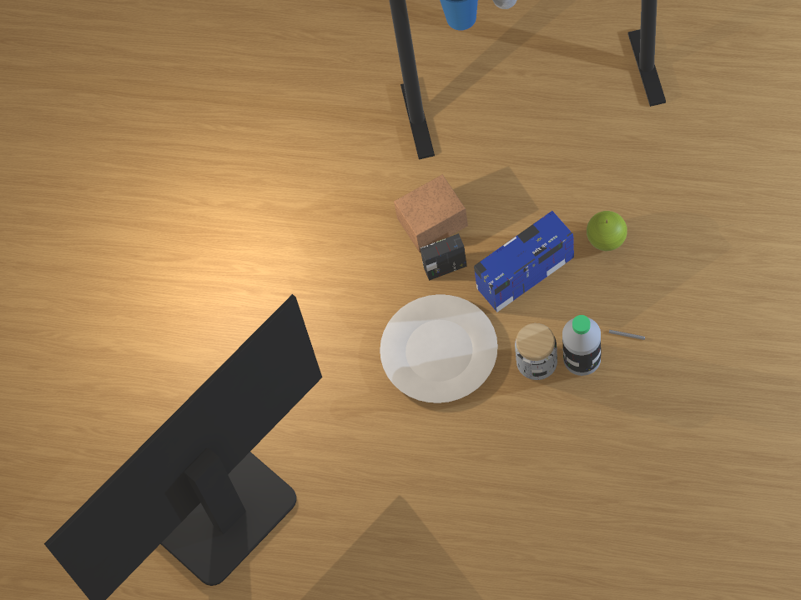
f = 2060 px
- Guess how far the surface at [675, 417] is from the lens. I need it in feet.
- That's 11.5 ft.
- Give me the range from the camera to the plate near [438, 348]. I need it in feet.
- That's 11.8 ft.
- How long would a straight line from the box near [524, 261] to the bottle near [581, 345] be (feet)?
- Looks like 0.6 ft.
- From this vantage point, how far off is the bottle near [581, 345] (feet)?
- I'd say 11.4 ft.
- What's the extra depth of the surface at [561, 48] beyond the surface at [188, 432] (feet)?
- My estimate is 2.2 ft.
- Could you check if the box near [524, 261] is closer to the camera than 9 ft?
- no
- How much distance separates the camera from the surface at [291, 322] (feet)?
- That's 10.6 ft.
